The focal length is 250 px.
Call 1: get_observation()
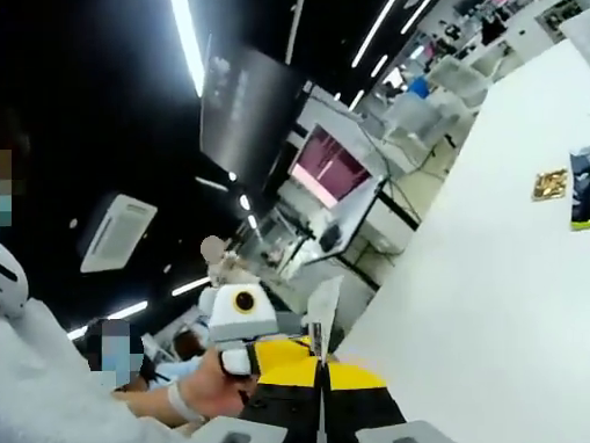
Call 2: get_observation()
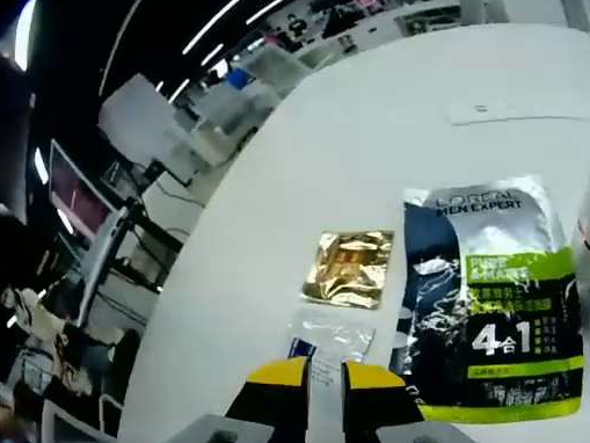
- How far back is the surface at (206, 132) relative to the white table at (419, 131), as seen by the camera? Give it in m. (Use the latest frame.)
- 2.7 metres
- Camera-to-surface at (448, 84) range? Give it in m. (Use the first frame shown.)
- 1.4 metres
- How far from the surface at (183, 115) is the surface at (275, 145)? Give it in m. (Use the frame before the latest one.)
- 2.3 metres
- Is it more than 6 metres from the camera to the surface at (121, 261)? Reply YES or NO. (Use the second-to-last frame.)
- NO
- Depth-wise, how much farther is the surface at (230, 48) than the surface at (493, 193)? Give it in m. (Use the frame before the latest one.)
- 0.2 metres
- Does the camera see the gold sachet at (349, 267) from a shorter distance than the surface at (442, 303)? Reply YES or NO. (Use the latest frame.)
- NO
